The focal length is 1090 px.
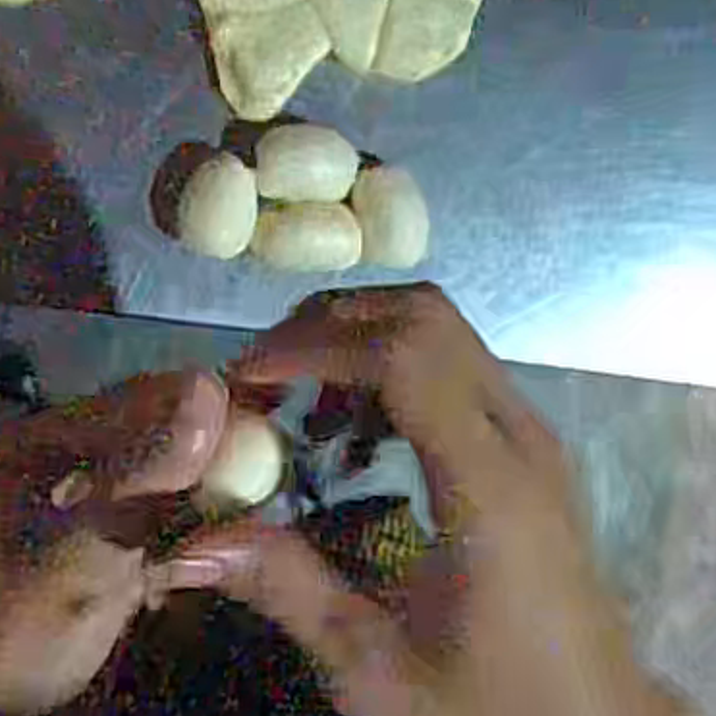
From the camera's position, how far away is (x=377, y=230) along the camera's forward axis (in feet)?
1.61

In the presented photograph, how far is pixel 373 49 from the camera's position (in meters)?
0.48

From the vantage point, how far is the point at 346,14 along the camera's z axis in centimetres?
47.9

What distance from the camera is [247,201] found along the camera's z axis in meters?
0.47

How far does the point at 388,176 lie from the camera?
48.7 centimetres

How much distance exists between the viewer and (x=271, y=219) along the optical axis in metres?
0.48

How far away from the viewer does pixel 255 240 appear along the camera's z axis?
18.94 inches

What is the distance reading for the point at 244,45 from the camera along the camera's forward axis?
473 millimetres

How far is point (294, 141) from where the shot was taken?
1.569 ft

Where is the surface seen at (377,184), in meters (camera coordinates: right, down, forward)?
(0.008, -0.079, 0.487)
